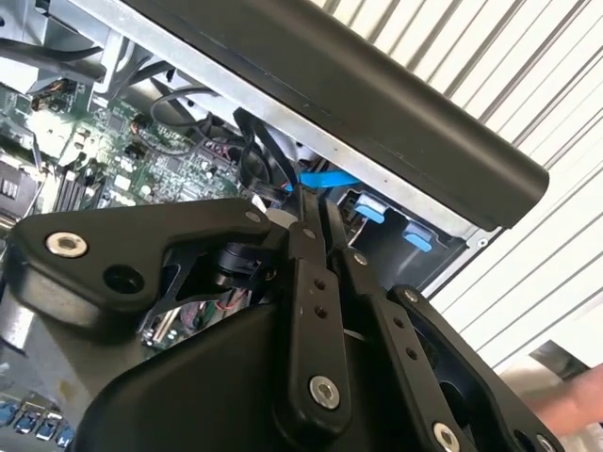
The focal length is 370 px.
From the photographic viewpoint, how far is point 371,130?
16.2 centimetres

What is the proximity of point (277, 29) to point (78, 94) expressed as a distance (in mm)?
253

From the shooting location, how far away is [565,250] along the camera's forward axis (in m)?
0.376

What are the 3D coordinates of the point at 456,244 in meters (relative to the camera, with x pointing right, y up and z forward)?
(0.084, -0.011, 0.201)

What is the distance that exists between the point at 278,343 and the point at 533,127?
33.3 cm

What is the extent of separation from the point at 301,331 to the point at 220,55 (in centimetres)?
12.4

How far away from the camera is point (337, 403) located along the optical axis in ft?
0.213

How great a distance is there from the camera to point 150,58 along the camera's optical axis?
0.691 feet

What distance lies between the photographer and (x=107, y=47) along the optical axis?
6.32 inches

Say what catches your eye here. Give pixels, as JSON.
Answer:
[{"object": "blue disk wire", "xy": [325, 178]}]

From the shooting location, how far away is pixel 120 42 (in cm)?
16.0

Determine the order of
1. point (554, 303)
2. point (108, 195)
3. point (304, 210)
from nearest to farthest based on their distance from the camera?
point (304, 210) → point (108, 195) → point (554, 303)

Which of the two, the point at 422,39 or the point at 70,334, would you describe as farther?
the point at 422,39

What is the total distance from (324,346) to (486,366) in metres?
0.051

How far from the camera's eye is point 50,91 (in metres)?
0.317

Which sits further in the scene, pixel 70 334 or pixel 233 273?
pixel 233 273

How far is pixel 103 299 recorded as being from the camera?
0.064 metres

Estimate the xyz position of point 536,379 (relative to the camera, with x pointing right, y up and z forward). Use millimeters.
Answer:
(442, -291, 690)
